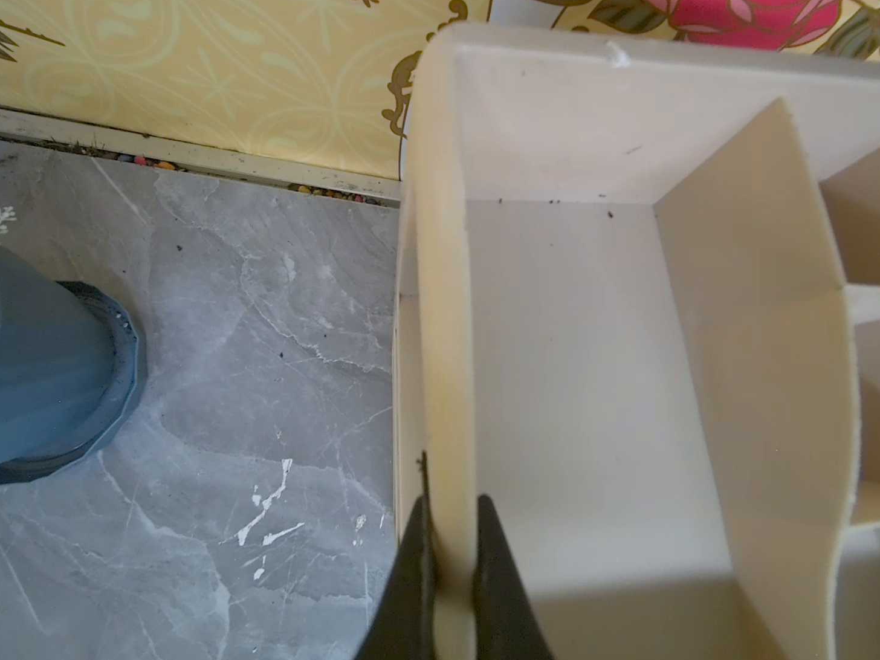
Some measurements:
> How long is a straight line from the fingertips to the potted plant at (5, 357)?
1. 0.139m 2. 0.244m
2
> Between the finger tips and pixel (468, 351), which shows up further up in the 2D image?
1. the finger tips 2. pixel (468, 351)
2
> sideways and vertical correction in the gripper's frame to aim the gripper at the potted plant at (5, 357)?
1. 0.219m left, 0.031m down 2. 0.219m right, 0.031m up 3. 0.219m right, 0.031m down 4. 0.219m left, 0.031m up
1
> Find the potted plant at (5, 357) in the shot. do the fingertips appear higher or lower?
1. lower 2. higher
1
